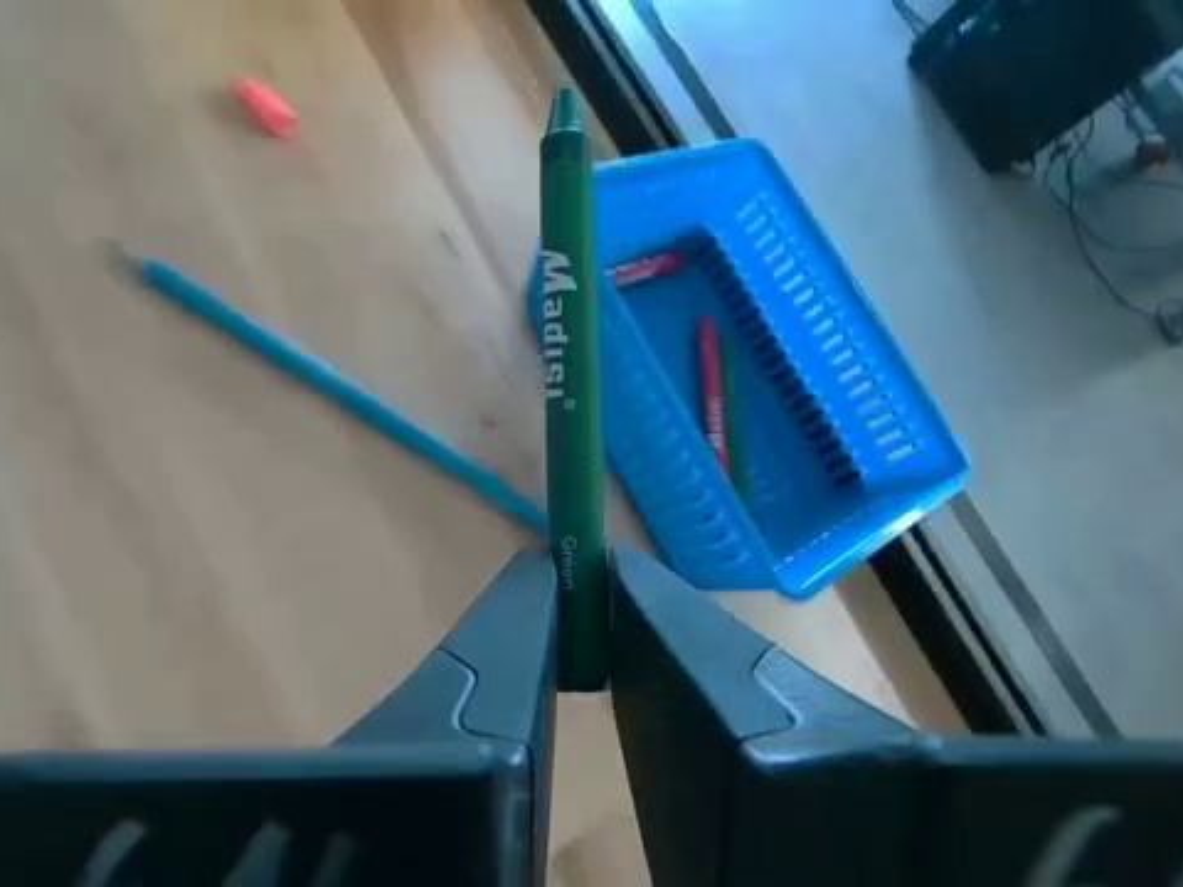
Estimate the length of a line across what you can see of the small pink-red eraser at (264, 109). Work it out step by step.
True span ~ 3.0 cm
Edge pixels: (234, 78), (291, 136)
Span in pixels = sqrt((291 - 234)**2 + (136 - 78)**2) = 81 px
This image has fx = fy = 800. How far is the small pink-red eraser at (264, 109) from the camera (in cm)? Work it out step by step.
Depth = focal length * true span / span in pixels = 800 * 3.0 / 81 = 29.6 cm
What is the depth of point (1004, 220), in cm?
221.3
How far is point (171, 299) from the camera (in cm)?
24.5
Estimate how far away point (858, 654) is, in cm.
30.7
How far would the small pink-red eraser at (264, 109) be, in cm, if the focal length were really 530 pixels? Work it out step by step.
Depth = focal length * true span / span in pixels = 530 * 3.0 / 81 = 19.6 cm
